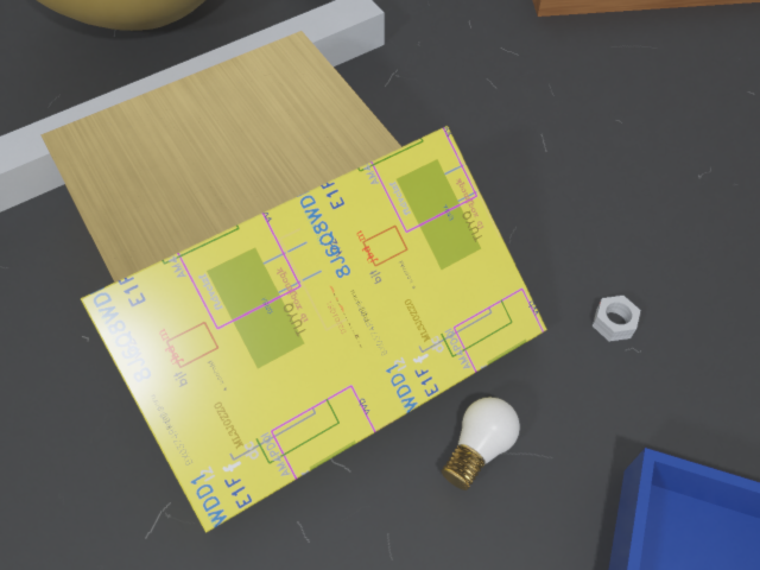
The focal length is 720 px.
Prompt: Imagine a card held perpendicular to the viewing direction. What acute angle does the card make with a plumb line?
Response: 58 degrees

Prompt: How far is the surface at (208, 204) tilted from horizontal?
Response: 0 degrees

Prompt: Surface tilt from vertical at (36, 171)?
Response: 0 degrees

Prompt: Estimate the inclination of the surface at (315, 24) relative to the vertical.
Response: 90 degrees

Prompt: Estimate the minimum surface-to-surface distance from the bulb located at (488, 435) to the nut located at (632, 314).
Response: 2.2 inches

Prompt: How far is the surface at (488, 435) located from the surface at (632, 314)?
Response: 3.4 inches

